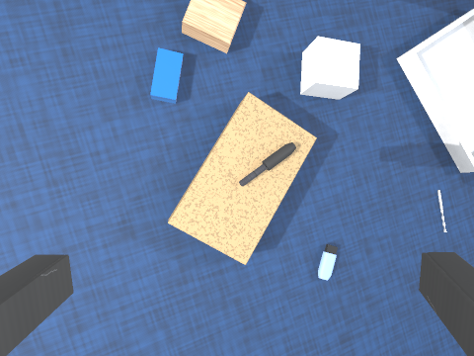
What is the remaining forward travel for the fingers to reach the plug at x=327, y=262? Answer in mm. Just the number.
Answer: 276
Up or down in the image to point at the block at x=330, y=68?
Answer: up
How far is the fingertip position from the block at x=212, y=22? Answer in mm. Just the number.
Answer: 316
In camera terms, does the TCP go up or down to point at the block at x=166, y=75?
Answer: up
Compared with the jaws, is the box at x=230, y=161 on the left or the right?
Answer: left
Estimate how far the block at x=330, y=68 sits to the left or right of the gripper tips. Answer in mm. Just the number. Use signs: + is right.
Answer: 63
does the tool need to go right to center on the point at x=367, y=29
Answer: yes
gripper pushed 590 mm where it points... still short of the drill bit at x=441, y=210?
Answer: no
